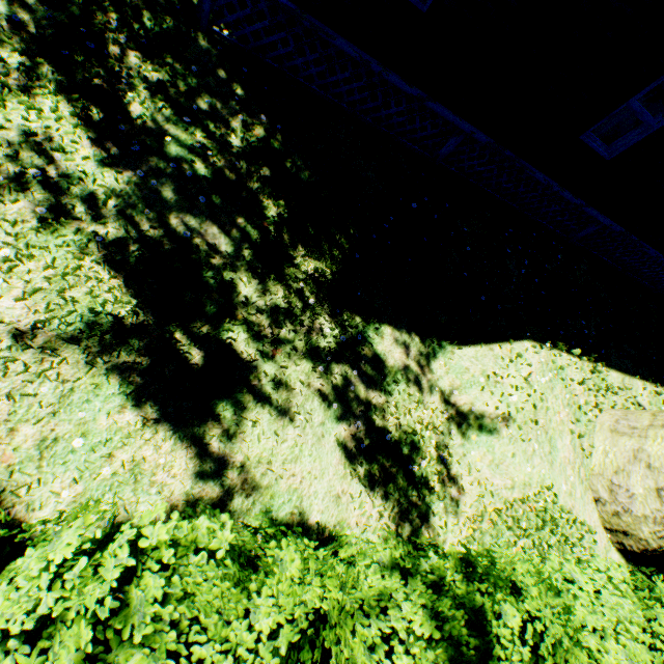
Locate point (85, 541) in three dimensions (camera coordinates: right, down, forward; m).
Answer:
(-1.58, 1.34, 2.13)

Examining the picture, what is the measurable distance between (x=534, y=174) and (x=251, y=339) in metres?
7.30

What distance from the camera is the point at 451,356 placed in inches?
230

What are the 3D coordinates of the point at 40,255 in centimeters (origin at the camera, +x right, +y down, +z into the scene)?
(-303, -79, 346)

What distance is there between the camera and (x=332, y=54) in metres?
5.71

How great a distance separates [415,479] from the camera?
4727mm

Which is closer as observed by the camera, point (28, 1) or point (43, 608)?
point (43, 608)

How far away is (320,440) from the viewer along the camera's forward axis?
4.25m

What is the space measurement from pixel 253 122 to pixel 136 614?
19.7 feet

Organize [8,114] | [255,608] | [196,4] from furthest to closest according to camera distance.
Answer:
1. [196,4]
2. [8,114]
3. [255,608]

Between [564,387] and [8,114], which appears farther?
[564,387]

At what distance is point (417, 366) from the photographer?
17.7ft

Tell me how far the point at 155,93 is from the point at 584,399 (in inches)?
353

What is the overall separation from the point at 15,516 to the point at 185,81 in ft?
19.0

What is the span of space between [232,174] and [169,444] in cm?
377

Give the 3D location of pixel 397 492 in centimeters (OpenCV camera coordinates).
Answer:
(90, 219, 453)

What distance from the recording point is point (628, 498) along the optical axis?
5.39 meters

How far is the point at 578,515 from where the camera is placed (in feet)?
17.6

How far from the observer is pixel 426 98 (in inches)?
239

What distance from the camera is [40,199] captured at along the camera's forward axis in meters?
3.62

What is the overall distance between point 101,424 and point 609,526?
7.58 m

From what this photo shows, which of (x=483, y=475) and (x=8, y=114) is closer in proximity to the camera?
(x=8, y=114)

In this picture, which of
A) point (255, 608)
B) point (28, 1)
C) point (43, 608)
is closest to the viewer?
point (43, 608)
